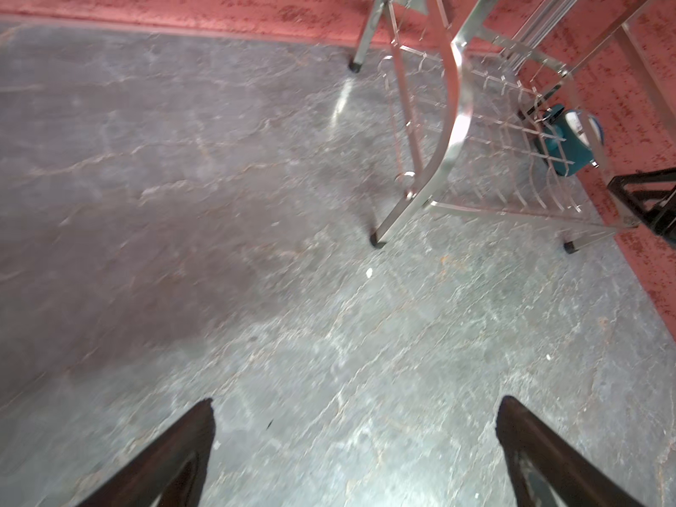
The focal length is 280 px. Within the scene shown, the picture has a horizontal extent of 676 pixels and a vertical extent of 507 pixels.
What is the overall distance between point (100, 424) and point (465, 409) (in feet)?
0.906

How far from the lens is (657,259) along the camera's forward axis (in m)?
0.449

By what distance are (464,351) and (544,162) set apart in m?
0.353

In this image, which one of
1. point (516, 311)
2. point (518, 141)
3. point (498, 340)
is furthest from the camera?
point (518, 141)

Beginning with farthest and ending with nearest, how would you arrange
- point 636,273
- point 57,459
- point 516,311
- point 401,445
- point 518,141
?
1. point 636,273
2. point 518,141
3. point 516,311
4. point 401,445
5. point 57,459

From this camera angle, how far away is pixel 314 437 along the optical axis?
0.214 m

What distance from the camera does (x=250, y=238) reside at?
0.251 metres

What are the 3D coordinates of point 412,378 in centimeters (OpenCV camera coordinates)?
(6.8, 10.5, 25.3)

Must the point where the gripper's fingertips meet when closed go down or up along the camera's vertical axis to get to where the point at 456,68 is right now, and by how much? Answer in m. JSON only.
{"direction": "up", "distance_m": 0.157}

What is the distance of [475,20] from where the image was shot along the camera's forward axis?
0.168 meters

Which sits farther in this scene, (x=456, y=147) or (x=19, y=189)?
(x=19, y=189)

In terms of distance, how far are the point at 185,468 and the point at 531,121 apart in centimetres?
60.1

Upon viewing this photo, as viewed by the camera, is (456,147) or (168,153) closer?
(456,147)

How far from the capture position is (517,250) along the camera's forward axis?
0.355 meters

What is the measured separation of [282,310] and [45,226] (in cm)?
17.0

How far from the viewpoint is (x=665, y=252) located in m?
0.439

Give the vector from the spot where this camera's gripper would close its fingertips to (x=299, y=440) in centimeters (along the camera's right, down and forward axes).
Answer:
(-3.3, 7.7, 11.7)

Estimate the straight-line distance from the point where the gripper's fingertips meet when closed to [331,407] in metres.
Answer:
0.146

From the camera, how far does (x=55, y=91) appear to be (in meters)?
0.243

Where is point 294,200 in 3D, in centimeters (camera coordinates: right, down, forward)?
(-4.1, -4.7, 27.7)

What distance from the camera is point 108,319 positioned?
20.2cm

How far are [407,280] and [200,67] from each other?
0.942 feet

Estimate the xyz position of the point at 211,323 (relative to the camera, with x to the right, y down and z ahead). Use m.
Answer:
(-0.094, 0.049, 0.220)

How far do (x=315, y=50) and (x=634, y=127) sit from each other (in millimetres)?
525

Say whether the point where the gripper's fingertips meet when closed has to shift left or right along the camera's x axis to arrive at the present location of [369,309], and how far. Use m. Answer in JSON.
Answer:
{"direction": "right", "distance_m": 0.024}

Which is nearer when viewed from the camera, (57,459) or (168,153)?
(57,459)

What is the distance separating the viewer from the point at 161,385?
198mm
